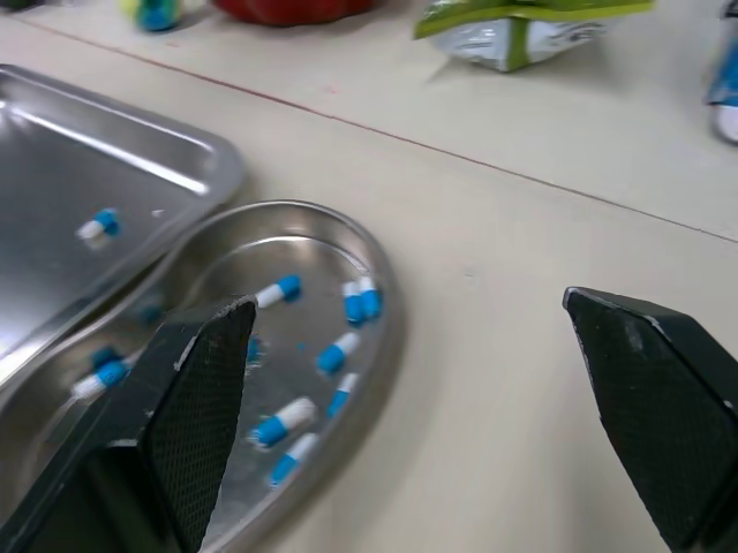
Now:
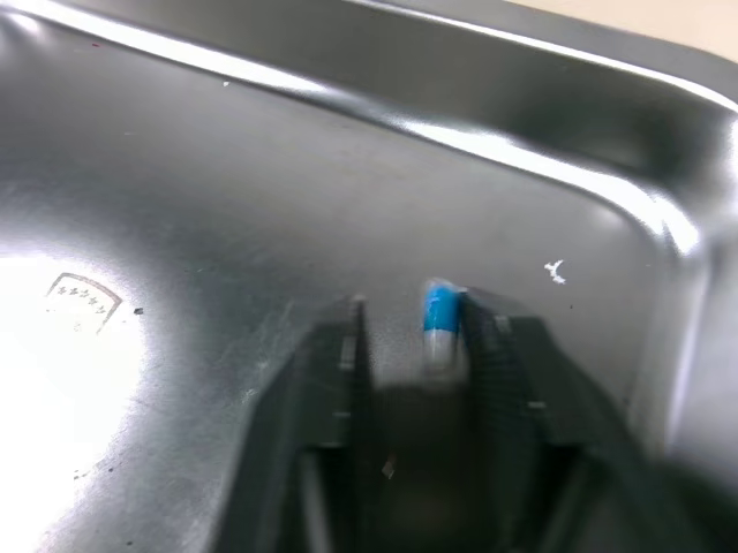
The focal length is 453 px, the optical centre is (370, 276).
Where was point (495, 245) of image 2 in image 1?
[147, 207]
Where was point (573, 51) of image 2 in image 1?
[188, 136]
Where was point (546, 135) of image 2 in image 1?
[186, 170]
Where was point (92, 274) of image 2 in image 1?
out of view
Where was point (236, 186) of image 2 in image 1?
[65, 181]
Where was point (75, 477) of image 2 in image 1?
out of view
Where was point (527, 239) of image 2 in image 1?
[161, 206]
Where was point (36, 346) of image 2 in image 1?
out of view
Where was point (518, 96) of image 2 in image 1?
[176, 153]
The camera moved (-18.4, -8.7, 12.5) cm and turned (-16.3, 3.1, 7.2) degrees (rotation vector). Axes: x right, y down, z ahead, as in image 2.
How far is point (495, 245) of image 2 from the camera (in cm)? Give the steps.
Match in image 1: (147, 207)
Lens distortion: small
Without the rotation = (147, 207) rotated by (16.3, -3.1, -7.2) degrees = (79, 96)
Shift in x = 79 - 495 = -416 px
Pixels from centre = 79 - 370 = -291 px
Depth = (focal length * move right - pixels from centre * move ahead) / shift = (453 * (-18.4) - (-291) * 12.5) / (-416) = (-8335.2 - (-3637.5)) / (-416) = -4697.7 / (-416) = 11.3 cm
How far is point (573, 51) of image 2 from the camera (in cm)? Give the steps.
Match in image 1: (188, 136)
Lens distortion: small
Without the rotation = (188, 136) rotated by (16.3, -3.1, -7.2) degrees = (103, 2)
Shift in x = 103 - 573 = -470 px
Pixels from centre = 103 - 370 = -267 px
Depth = (focal length * move right - pixels from centre * move ahead) / shift = (453 * (-18.4) - (-267) * 12.5) / (-470) = (-8335.2 - (-3337.5)) / (-470) = -4997.7 / (-470) = 10.6 cm
